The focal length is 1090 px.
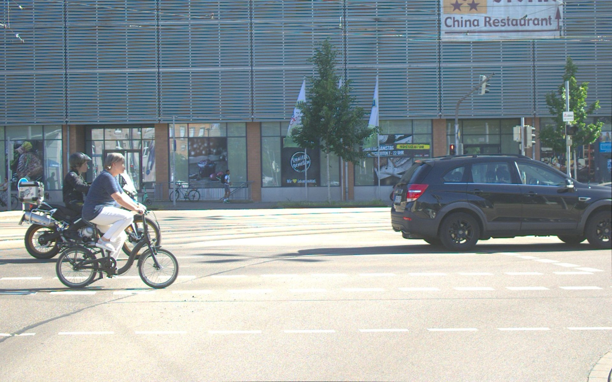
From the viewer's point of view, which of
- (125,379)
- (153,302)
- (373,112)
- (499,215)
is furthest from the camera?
(373,112)

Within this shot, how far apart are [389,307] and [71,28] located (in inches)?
2129

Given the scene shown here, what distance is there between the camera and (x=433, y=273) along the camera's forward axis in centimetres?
1539

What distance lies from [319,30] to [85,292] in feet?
165

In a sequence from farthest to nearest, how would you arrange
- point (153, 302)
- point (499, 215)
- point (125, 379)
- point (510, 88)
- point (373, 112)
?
1. point (510, 88)
2. point (373, 112)
3. point (499, 215)
4. point (153, 302)
5. point (125, 379)

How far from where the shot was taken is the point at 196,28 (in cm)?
6275

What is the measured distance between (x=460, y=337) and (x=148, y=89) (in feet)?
178

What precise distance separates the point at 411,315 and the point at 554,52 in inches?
2095

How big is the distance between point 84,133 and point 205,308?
53.3m

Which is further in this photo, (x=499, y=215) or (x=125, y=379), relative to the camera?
(x=499, y=215)

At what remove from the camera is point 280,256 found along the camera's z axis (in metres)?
18.2

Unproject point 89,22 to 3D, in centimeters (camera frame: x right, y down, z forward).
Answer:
(-1238, -946, 6291)

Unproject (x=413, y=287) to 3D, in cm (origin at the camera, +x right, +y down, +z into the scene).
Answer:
(139, 126, 1382)

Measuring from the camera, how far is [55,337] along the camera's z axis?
9904 mm

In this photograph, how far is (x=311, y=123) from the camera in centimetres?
6060

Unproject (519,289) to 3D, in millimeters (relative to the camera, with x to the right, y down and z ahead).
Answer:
(2704, 1282, 13704)

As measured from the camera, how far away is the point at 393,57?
204 feet

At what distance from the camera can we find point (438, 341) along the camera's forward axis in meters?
9.96

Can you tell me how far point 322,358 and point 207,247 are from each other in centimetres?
1162

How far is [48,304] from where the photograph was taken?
12.1m

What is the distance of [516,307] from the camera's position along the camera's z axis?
476 inches

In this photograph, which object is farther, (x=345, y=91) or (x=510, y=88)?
(x=510, y=88)

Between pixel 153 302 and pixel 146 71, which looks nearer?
pixel 153 302
